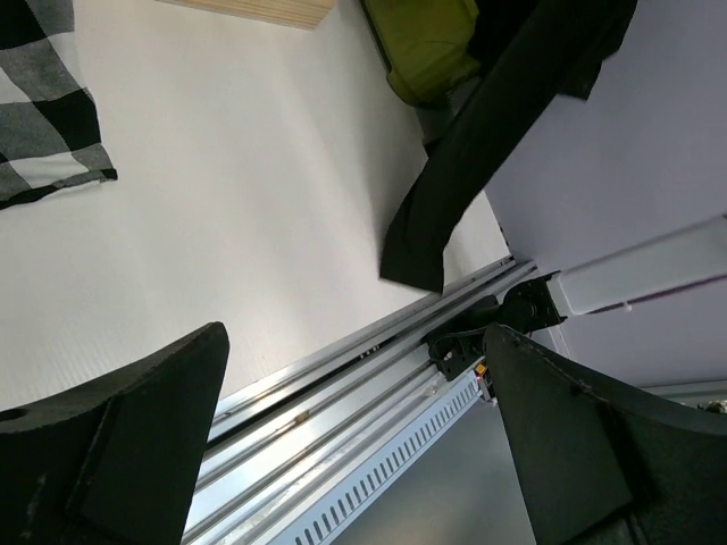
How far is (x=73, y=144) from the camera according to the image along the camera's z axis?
1.075 feet

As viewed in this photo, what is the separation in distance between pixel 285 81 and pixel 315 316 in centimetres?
29.5

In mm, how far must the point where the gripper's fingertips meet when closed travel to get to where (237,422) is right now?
281

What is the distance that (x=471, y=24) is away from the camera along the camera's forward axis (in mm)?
593

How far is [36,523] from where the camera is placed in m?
0.064

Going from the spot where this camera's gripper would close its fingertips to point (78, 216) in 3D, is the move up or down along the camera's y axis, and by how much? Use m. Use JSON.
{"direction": "up", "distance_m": 0.066}

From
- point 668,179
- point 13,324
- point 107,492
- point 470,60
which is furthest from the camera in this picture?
point 668,179

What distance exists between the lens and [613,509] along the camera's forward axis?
7.6 centimetres

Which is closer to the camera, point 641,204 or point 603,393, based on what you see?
point 603,393

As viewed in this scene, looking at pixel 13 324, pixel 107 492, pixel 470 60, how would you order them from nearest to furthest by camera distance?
pixel 107 492 → pixel 13 324 → pixel 470 60

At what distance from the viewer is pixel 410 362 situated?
0.555m

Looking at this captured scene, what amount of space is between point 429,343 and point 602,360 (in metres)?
0.461

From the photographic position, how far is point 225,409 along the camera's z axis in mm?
380

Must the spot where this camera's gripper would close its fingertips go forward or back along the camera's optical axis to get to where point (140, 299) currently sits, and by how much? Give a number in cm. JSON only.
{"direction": "forward", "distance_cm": 20.7}

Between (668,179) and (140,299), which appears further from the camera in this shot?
(668,179)

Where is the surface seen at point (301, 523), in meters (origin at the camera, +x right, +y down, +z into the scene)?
(-0.057, 0.222, 0.395)

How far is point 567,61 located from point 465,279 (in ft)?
1.090

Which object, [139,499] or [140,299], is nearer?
[139,499]

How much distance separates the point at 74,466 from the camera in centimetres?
6.8

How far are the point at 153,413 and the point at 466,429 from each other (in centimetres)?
55.6

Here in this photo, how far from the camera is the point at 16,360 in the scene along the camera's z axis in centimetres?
29.2

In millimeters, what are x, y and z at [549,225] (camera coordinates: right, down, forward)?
(352, -98, 845)

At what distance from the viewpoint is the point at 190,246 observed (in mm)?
398

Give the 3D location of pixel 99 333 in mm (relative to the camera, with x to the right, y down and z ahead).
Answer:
(-199, 42, 329)

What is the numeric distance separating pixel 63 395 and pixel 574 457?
0.102 m

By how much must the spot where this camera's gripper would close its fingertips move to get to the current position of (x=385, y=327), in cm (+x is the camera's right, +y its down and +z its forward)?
(2.7, 4.3, 39.6)

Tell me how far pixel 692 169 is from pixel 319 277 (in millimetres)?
614
